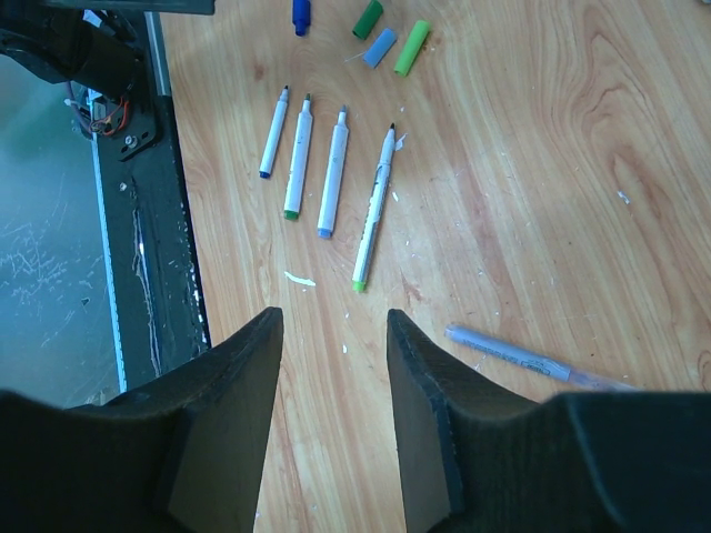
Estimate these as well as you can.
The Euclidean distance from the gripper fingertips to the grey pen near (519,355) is 0.17 m.
